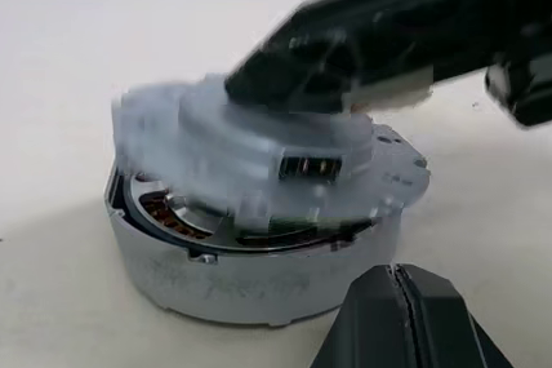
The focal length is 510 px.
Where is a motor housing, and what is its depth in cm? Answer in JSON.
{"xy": [248, 276], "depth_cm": 13.2}
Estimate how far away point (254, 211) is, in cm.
11.9
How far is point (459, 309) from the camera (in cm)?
7.3
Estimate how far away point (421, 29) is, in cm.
11.4
